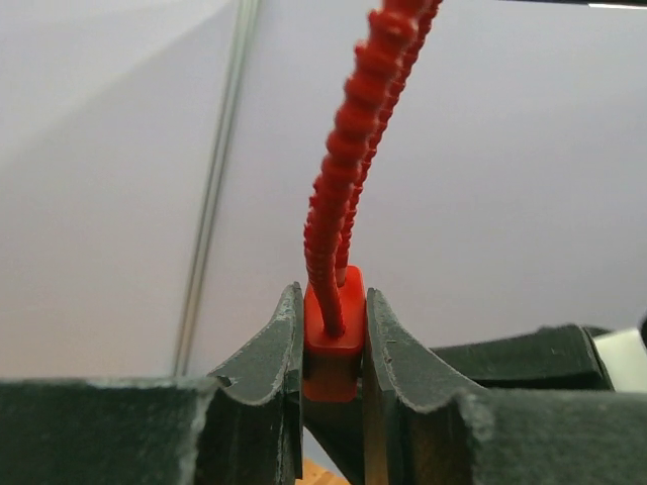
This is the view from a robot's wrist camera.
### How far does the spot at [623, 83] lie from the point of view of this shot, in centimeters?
65.2 cm or so.

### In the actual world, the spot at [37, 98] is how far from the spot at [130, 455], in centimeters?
It's about 79.9 cm.

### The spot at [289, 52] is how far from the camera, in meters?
Estimated at 0.930 m.

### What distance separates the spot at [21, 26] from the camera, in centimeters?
I'd estimate 63.2 cm.

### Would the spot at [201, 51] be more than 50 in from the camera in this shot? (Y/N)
N

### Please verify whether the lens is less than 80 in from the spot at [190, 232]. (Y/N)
Y

